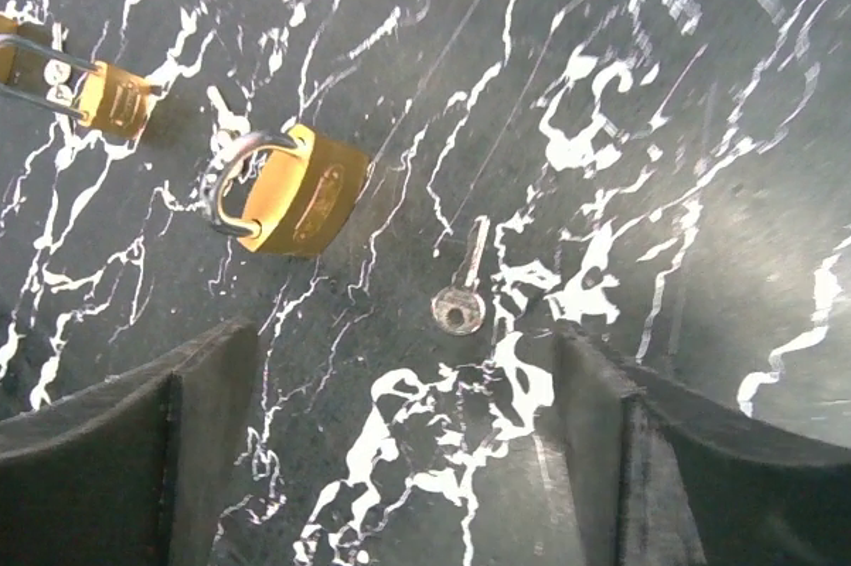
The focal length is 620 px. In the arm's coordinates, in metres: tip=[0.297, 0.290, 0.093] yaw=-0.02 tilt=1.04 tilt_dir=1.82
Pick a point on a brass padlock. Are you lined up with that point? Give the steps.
Brass padlock: at (309, 186)
Going straight down, the gripper lands at: (497, 330)
Error right in the picture ≈ -0.057 m
Error up in the picture ≈ 0.051 m
Picture right, in the arm's axes = (cos(yaw), sin(yaw)) = (cos(-0.02), sin(-0.02)) = (1.000, -0.020)
Picture up, in the arm's axes = (-sin(yaw), cos(yaw)) = (0.020, 1.000)
Move = error right × picture right + error up × picture up = -0.057 × (1.000, -0.020) + 0.051 × (0.020, 1.000) = (-0.056, 0.052) m
New position = tip + move = (0.297, 0.290) + (-0.056, 0.052) = (0.241, 0.342) m
Length of the move = √((-0.056)² + 0.052²) = 0.076 m
Lined up (within 0.02 m)? 0.076 ≥ 0.02, so no
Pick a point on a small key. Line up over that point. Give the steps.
Small key: at (459, 306)
Going straight down, the gripper lands at: (497, 330)
Error right in the picture ≈ -0.014 m
Error up in the picture ≈ 0.009 m
Picture right, in the arm's axes = (cos(yaw), sin(yaw)) = (cos(-0.02), sin(-0.02)) = (1.000, -0.020)
Picture up, in the arm's axes = (-sin(yaw), cos(yaw)) = (0.020, 1.000)
Move = error right × picture right + error up × picture up = -0.014 × (1.000, -0.020) + 0.009 × (0.020, 1.000) = (-0.014, 0.009) m
New position = tip + move = (0.297, 0.290) + (-0.014, 0.009) = (0.283, 0.299) m
Length of the move = √((-0.014)² + 0.009²) = 0.017 m
Lined up before moving (within 0.02 m)? 0.017 < 0.02, so yes
